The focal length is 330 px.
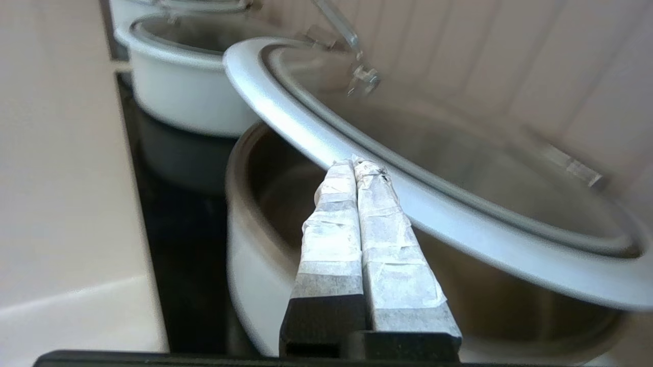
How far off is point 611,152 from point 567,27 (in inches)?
5.75

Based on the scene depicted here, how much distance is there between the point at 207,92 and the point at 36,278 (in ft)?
0.96

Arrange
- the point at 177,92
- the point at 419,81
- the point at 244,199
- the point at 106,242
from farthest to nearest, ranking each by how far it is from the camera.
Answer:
the point at 419,81 > the point at 177,92 > the point at 106,242 > the point at 244,199

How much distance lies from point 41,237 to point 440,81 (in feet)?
1.76

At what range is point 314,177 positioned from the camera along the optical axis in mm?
408

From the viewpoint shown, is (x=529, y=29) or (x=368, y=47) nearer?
(x=529, y=29)

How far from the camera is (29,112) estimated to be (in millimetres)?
489

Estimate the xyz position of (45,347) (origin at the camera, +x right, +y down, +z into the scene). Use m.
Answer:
(-0.191, 0.108, 0.221)

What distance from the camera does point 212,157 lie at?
0.47 metres

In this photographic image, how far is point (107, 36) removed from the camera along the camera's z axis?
867 mm

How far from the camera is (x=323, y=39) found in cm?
63.6

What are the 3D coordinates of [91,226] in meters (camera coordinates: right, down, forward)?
(-0.234, 0.038, 0.323)

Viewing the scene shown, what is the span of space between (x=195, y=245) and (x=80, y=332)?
111 millimetres

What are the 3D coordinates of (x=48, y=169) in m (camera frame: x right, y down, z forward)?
(-0.332, -0.023, 0.389)

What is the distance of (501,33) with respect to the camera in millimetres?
426

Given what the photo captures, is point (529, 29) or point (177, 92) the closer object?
point (529, 29)

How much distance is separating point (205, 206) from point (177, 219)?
3.7 centimetres

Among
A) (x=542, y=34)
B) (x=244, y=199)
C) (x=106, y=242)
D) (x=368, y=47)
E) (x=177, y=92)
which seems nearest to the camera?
(x=244, y=199)

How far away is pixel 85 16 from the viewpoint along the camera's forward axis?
99.9 centimetres

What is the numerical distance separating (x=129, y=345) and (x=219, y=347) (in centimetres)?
6.2

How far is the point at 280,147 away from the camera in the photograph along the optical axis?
0.36 metres

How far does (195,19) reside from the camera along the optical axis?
2.029 ft

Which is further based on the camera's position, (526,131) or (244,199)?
(526,131)
